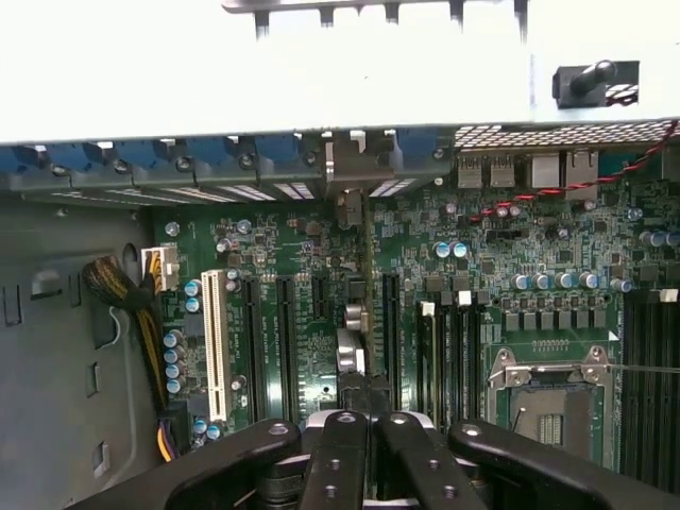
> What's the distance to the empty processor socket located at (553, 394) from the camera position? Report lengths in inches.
9.8 in
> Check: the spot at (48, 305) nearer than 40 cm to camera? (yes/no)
yes
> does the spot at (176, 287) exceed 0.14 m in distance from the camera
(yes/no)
yes
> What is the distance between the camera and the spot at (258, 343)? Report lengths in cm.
24.8 cm
